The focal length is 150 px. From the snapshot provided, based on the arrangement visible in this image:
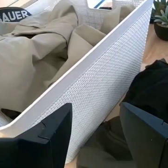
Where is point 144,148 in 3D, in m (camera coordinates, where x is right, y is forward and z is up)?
(0.028, 0.071, -0.030)

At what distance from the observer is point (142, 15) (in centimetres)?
28.8

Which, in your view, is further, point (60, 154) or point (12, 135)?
point (12, 135)

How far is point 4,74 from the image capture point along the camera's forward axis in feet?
0.716

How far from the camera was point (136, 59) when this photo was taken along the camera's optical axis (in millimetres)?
369

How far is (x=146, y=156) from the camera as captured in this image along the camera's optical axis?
0.070 metres

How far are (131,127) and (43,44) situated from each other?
8.15 inches

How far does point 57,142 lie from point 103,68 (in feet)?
0.643

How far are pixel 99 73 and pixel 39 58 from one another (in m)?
0.101

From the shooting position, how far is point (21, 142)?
3.9cm

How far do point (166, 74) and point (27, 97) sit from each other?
0.217 metres

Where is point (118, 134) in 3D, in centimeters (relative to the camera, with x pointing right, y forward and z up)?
(6.8, 29.5, -9.9)

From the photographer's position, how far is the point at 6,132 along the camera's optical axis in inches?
6.25

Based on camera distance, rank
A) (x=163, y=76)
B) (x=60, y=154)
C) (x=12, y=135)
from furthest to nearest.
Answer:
(x=163, y=76) > (x=12, y=135) > (x=60, y=154)

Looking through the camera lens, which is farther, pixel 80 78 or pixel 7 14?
pixel 7 14

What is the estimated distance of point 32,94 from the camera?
24.5 cm

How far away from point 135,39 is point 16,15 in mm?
285

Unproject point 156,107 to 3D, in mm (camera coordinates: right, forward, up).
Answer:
(94, 199, -31)

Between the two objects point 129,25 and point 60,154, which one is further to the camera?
point 129,25

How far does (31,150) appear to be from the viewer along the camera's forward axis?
4.4 centimetres

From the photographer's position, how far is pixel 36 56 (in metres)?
0.239

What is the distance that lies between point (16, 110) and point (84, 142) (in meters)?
0.159

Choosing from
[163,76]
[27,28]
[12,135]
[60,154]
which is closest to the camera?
[60,154]
